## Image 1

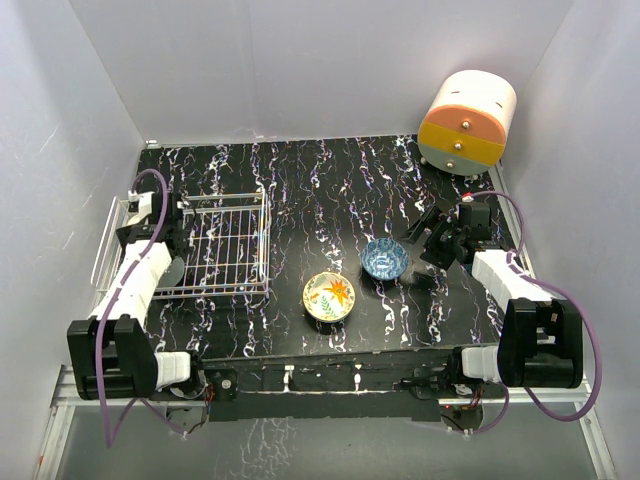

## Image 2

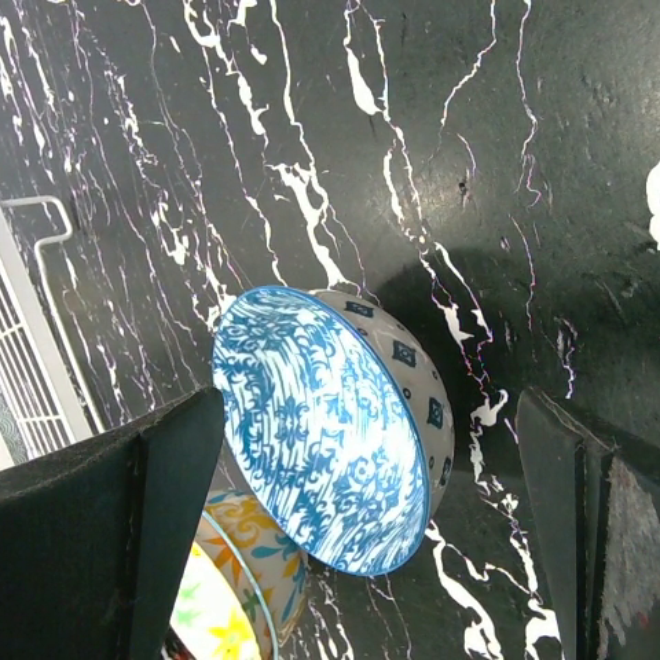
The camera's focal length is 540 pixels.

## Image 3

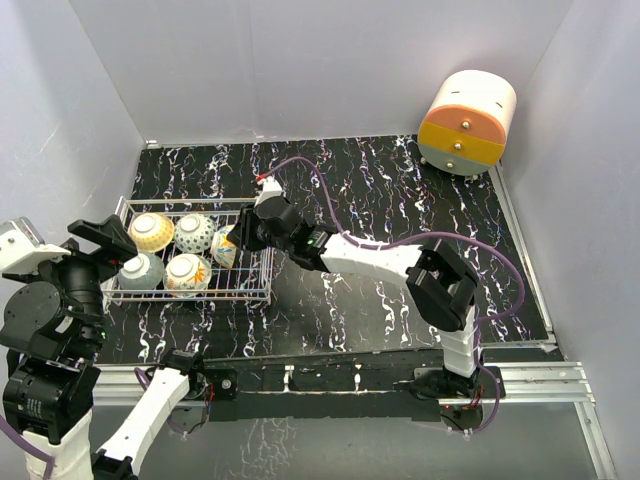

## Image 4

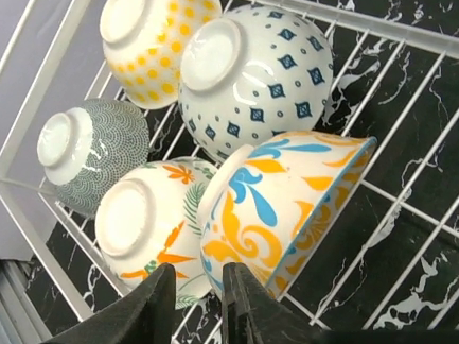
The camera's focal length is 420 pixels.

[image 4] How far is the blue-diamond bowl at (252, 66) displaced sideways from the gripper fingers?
right: 3.0 centimetres
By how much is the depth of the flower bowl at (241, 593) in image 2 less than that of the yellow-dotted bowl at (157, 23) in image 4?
4.5 centimetres
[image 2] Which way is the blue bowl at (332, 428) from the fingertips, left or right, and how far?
left: 2.3 centimetres
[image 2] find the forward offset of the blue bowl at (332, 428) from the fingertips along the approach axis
approx. 4.9 centimetres
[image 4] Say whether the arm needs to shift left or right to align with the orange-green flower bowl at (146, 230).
left
